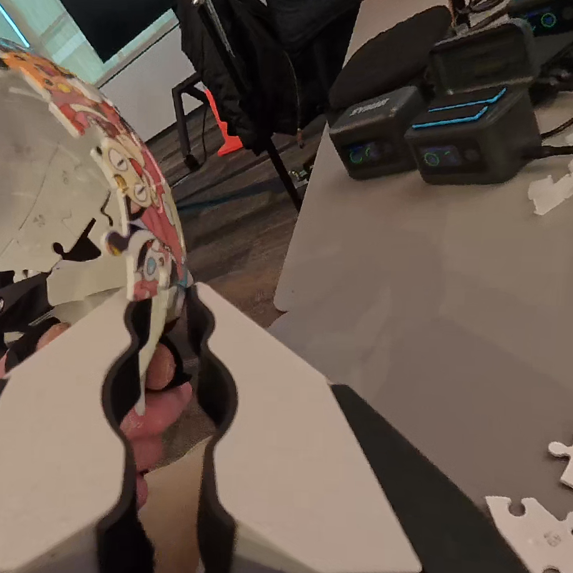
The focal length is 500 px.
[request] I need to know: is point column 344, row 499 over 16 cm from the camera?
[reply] no
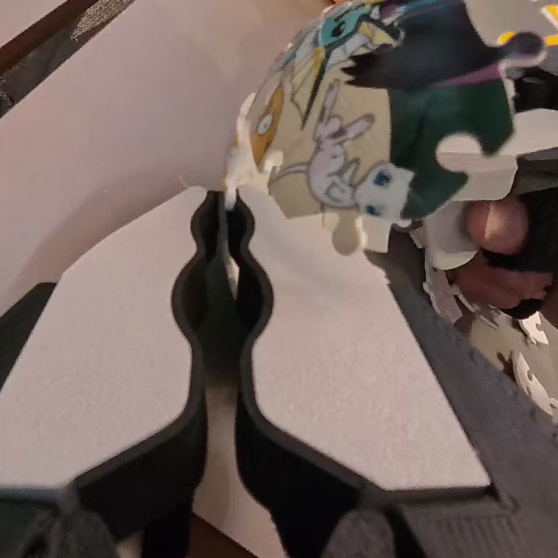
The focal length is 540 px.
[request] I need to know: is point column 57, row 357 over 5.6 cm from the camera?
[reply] yes
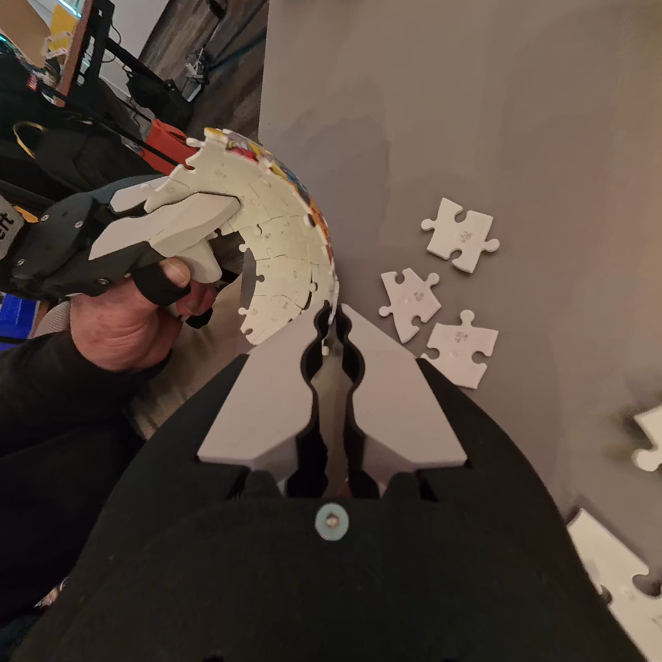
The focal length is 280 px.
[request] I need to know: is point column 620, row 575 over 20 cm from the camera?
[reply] no
